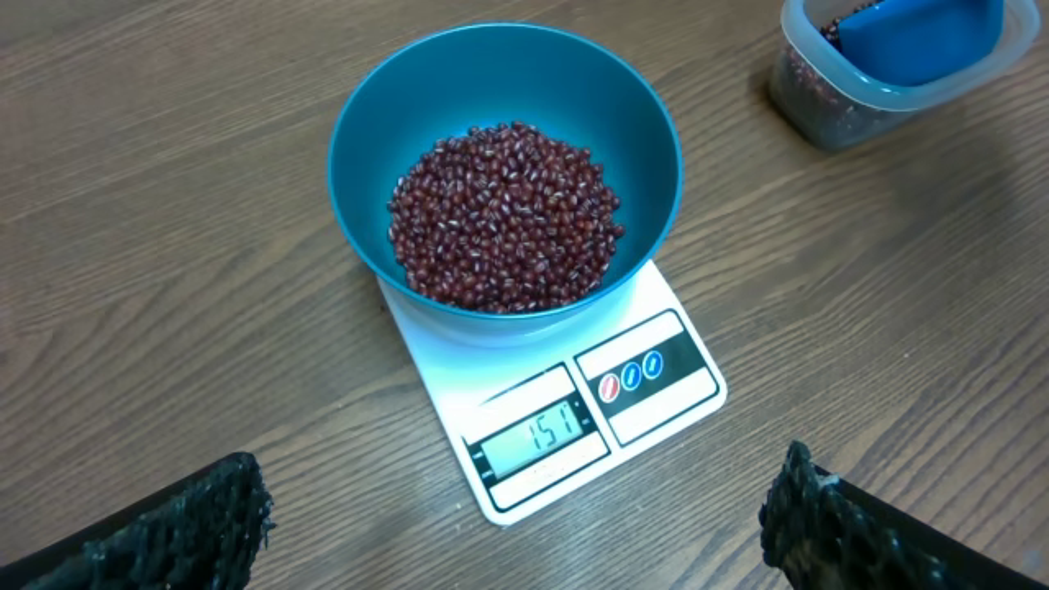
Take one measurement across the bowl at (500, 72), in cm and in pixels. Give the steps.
Actual size: about 16.6 cm
Edge pixels: (391, 284), (618, 57)
Size in the image = sqrt((618 - 391)^2 + (284 - 57)^2) = 321 px
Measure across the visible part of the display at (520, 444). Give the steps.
Actual size: about 5.1 cm
Edge pixels: (489, 460), (574, 417)
Size in the image = sqrt((574 - 489)^2 + (460 - 417)^2) = 95 px
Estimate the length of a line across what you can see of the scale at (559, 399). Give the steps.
Actual size: about 15.1 cm
Edge pixels: (435, 407), (673, 294)
Size in the image = sqrt((673 - 435)^2 + (407 - 294)^2) = 263 px
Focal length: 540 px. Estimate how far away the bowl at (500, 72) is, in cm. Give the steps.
Distance from the camera = focal length * actual size / size in the image = 540 * 16.6 / 321 = 27.9 cm
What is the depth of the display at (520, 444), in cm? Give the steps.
Distance from the camera = focal length * actual size / size in the image = 540 * 5.1 / 95 = 29.0 cm
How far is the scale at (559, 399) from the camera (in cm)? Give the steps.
Distance from the camera = focal length * actual size / size in the image = 540 * 15.1 / 263 = 31.0 cm
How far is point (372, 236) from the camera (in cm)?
27.2
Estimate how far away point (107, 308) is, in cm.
32.0
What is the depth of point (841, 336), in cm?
33.3
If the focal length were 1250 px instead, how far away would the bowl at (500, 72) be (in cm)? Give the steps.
Distance from the camera = focal length * actual size / size in the image = 1250 * 16.6 / 321 = 64.6 cm
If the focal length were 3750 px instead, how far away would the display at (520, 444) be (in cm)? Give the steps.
Distance from the camera = focal length * actual size / size in the image = 3750 * 5.1 / 95 = 201.3 cm
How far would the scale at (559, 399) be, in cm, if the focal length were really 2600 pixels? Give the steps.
Distance from the camera = focal length * actual size / size in the image = 2600 * 15.1 / 263 = 149.3 cm
